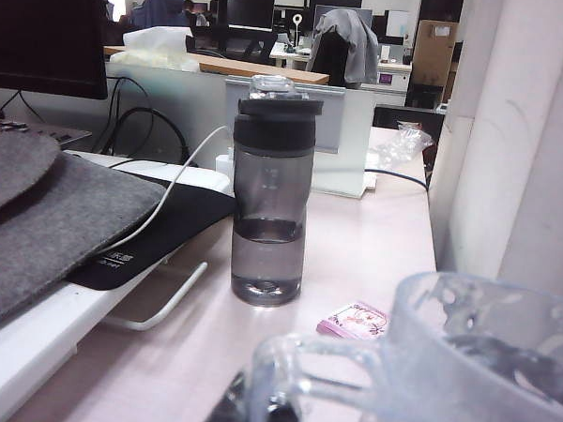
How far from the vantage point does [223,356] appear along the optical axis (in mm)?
338

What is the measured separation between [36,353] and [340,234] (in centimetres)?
37.6

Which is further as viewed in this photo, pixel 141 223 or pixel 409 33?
pixel 409 33

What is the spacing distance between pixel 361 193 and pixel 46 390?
498mm

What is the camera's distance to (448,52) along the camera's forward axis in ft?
12.630

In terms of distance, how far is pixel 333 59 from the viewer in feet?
9.048

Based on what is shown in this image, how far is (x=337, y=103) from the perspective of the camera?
62.6 cm

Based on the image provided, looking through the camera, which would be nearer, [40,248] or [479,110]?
[40,248]

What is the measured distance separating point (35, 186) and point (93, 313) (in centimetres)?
17.5

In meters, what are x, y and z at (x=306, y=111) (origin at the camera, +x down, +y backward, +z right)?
(-0.079, -0.334, 0.020)

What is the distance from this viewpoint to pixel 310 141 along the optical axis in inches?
13.89

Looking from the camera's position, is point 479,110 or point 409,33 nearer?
point 479,110

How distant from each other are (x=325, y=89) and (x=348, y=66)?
2.333 m

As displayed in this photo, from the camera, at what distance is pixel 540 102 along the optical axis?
32.0cm

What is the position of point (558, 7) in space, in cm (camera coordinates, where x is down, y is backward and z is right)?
(-15.3, -31.4, 20.8)

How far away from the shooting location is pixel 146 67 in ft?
2.198

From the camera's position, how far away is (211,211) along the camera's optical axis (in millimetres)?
445

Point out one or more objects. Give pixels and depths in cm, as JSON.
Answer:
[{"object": "smoky-grey bottle", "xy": [271, 203], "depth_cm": 36.3}, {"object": "pink packet", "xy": [354, 319], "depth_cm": 37.7}]
